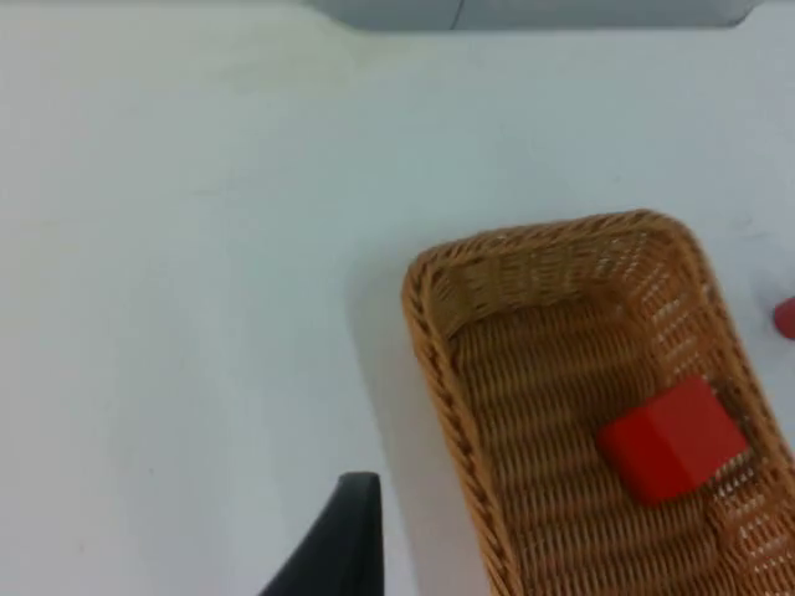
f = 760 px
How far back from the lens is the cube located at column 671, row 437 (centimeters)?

About 42.3 centimeters

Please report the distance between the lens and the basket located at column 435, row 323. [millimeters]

About 454 millimeters

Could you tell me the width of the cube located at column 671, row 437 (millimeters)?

About 70 millimeters

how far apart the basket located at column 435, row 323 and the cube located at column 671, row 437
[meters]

About 0.146 meters

